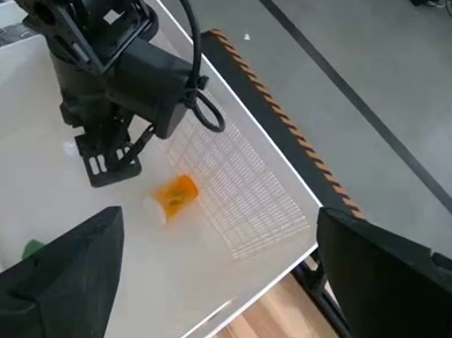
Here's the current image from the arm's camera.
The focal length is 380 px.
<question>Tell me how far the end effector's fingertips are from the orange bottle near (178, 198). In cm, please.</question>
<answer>42.3 cm</answer>
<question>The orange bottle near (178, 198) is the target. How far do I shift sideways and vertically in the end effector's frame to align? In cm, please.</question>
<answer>3.0 cm left; 18.5 cm down</answer>
